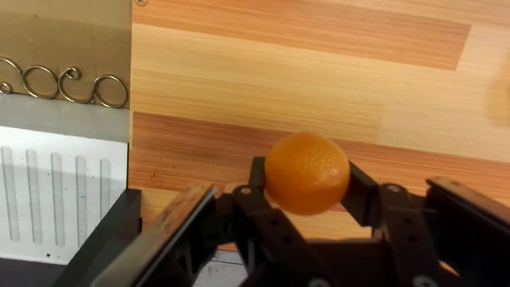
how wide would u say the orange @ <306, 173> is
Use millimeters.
41
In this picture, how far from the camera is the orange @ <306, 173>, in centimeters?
13.8
